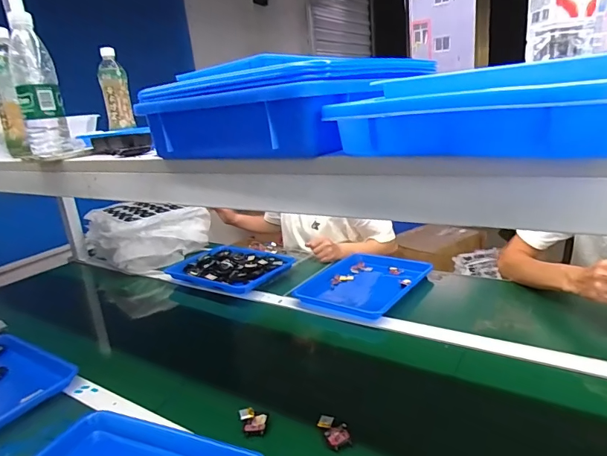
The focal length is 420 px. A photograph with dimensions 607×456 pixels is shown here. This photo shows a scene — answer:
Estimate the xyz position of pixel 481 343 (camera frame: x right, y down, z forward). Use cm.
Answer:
(33.1, 21.4, 77.7)

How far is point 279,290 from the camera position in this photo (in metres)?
1.137

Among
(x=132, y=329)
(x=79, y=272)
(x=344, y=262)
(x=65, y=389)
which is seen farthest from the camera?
(x=132, y=329)

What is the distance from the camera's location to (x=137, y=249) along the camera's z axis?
1.279 metres

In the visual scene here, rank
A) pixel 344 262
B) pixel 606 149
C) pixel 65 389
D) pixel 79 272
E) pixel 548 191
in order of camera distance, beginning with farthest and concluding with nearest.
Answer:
pixel 79 272, pixel 344 262, pixel 65 389, pixel 548 191, pixel 606 149

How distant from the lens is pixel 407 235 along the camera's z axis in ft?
8.512

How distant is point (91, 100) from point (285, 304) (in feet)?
2.099

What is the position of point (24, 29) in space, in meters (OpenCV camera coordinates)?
(-0.451, -0.321, 0.676)

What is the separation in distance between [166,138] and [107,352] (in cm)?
134.8

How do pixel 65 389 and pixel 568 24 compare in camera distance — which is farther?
pixel 65 389

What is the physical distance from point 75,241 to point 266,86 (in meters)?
1.332

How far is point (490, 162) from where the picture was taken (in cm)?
31.5

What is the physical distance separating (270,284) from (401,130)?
32.66 inches

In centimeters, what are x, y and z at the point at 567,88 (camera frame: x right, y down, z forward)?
(14.9, -7.9, 23.7)

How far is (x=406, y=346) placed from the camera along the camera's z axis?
0.809 meters

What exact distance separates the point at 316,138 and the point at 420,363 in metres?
0.587

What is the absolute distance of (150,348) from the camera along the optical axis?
178.6 centimetres

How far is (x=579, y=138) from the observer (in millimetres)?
246

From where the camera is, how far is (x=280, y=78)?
0.346 metres

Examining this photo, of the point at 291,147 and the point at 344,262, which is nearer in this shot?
the point at 291,147

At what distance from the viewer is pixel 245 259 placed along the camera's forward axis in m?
1.164

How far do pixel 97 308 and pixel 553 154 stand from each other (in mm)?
1567
